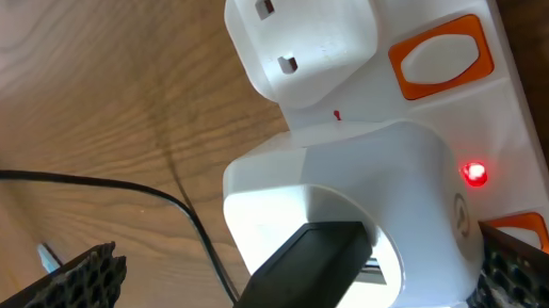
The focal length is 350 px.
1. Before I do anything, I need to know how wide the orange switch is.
0.6 inches
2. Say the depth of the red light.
3.5 inches
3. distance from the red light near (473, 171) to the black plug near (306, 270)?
2.2 inches
